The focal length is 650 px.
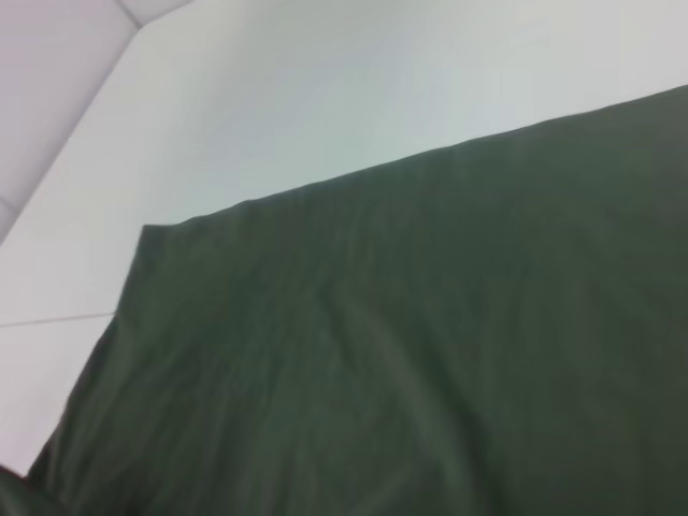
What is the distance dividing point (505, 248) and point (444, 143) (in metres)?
0.137

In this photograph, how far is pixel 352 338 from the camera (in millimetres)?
450

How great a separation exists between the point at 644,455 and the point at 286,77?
583 mm

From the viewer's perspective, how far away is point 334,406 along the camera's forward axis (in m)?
0.421

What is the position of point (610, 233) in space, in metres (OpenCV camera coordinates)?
(0.155, -0.015, 0.392)

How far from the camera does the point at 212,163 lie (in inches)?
28.54

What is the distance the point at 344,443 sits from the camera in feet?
1.308

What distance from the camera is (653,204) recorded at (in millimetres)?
388

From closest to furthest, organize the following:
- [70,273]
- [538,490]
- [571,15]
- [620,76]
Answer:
1. [538,490]
2. [620,76]
3. [571,15]
4. [70,273]

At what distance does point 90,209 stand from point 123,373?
327 mm

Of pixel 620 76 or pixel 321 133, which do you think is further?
pixel 321 133

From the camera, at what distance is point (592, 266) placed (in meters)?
0.384

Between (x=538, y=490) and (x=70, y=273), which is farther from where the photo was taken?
(x=70, y=273)

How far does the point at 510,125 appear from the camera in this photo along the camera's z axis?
0.500m

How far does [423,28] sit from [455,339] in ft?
1.257

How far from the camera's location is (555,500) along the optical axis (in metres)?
0.314

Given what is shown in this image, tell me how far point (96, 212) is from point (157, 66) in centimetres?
31.9

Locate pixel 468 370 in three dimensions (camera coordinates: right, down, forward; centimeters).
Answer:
(6.9, 6.5, 38.4)

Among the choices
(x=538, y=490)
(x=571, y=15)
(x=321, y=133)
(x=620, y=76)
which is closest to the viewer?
(x=538, y=490)

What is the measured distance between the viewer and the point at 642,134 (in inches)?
16.66

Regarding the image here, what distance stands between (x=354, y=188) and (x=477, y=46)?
0.174 meters

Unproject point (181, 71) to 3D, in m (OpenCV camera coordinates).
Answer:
(-0.245, -0.272, 0.948)
